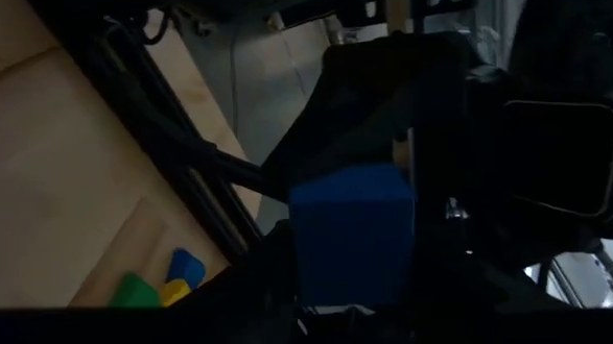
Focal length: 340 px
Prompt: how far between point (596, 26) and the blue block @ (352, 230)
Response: about 19.5 centimeters

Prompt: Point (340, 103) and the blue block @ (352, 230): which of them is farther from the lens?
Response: point (340, 103)

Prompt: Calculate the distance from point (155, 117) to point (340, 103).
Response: about 26.1 centimeters

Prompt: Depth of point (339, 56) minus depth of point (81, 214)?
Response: about -12.3 centimeters

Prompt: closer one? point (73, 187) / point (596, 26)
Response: point (596, 26)

